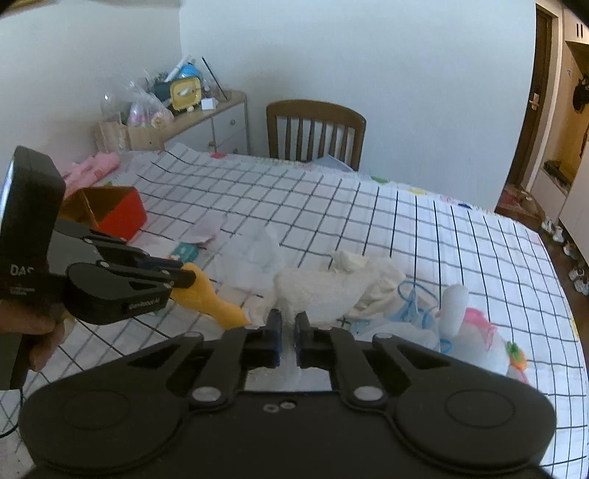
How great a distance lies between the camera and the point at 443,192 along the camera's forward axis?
1146 mm

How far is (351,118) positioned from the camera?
0.938 m

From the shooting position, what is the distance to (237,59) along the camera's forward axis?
1022 millimetres

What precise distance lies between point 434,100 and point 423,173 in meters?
0.352

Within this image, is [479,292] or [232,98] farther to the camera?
[232,98]

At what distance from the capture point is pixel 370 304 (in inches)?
11.58

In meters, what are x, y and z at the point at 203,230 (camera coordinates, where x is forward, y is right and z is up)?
(0.417, -0.134, 0.033)

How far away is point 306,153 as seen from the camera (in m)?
1.176

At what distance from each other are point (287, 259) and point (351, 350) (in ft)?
0.949

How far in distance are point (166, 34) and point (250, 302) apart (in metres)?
1.330

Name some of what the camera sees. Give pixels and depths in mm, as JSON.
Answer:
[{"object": "yellow soft toy", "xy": [206, 294], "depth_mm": 287}]

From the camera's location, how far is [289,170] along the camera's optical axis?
1.843ft

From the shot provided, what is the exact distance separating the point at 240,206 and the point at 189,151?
0.284m

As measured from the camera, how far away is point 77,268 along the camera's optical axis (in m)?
0.139

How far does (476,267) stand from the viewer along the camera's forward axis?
350 millimetres

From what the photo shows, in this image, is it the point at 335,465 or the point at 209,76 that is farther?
the point at 209,76

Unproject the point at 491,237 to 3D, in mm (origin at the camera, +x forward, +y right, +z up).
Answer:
(402, 370, 25)

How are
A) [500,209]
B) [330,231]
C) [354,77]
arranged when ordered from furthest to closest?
[500,209] → [354,77] → [330,231]
